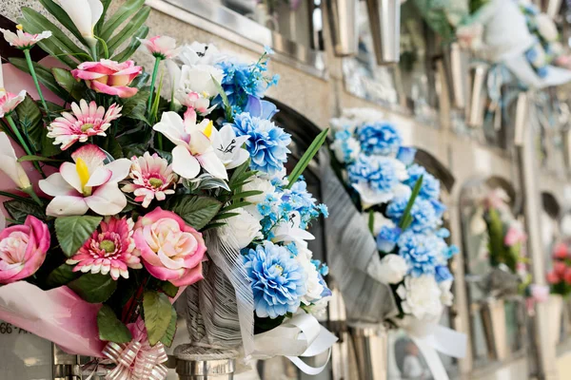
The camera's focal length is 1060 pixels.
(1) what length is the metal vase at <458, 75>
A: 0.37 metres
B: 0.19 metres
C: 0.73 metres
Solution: B
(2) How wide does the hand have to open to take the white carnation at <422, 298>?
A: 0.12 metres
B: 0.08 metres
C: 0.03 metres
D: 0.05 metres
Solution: B
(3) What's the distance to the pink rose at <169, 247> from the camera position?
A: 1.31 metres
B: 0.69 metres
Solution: A
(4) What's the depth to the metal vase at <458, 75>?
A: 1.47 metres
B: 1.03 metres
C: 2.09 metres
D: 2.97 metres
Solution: D
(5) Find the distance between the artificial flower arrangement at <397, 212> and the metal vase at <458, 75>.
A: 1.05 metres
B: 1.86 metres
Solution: A
